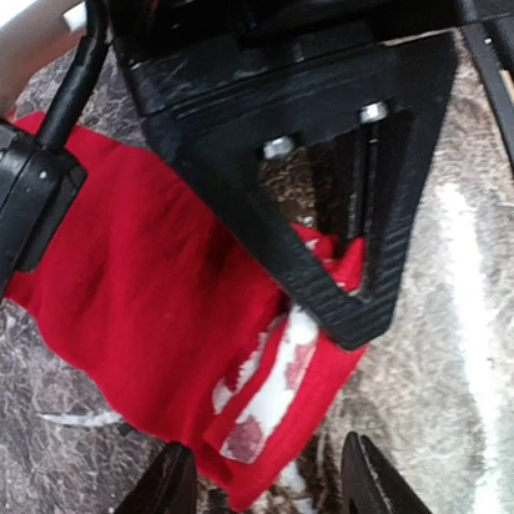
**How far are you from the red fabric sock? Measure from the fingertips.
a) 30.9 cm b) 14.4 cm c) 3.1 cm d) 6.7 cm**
d

